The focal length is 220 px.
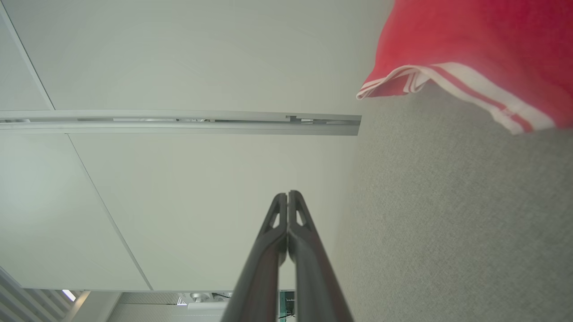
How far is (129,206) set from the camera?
846 millimetres

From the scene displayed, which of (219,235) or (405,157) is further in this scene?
(219,235)

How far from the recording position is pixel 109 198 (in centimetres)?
81.4

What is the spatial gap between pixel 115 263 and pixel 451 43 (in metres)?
1.365

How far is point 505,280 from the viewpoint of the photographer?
0.145 metres

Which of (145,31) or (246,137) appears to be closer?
(145,31)

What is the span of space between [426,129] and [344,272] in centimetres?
37.4

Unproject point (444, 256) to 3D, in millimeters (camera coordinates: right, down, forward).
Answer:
(145, 71, 199)

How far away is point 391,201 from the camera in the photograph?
0.297 metres

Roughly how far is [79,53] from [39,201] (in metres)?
0.607

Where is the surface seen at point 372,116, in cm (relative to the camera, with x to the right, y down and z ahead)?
(14.8, -10.7, 37.7)

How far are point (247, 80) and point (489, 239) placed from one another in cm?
65.0

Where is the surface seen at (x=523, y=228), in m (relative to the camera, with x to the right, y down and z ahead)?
(0.153, 0.032, 0.136)

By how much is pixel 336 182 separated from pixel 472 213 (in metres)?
0.662

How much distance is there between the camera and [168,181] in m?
0.814

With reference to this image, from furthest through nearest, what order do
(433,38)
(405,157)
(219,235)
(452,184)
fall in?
(219,235) > (405,157) > (452,184) > (433,38)

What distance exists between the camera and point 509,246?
0.144 m

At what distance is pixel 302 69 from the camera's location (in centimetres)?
63.7

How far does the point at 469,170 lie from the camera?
7.00 inches

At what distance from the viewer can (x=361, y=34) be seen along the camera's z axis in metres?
0.589

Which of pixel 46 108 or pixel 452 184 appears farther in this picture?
pixel 46 108

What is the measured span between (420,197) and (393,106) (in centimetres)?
14.3

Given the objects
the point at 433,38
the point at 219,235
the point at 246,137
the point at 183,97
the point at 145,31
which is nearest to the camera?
the point at 433,38
